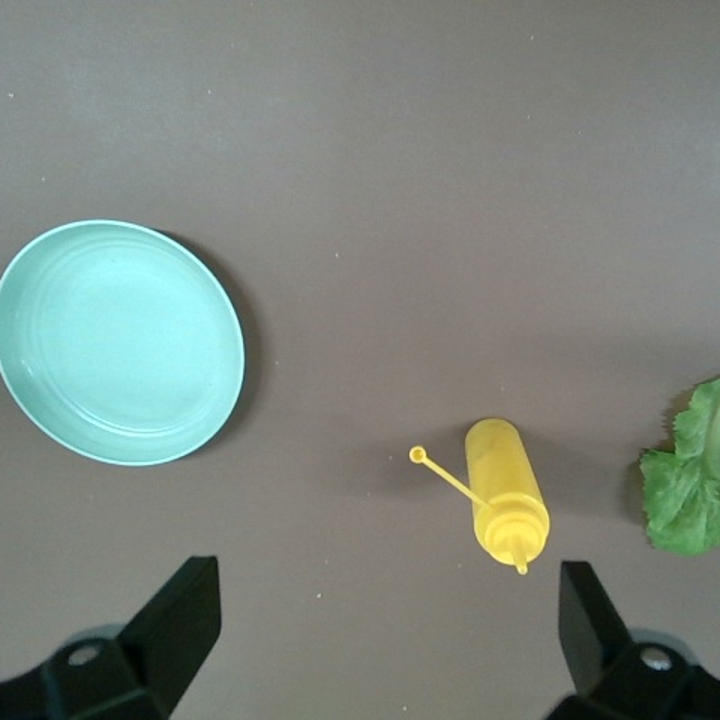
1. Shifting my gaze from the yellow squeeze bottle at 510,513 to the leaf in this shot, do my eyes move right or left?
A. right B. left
A. right
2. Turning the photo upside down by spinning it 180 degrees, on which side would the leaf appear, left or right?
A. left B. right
A. left
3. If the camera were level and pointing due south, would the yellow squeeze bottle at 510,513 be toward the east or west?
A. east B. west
B. west
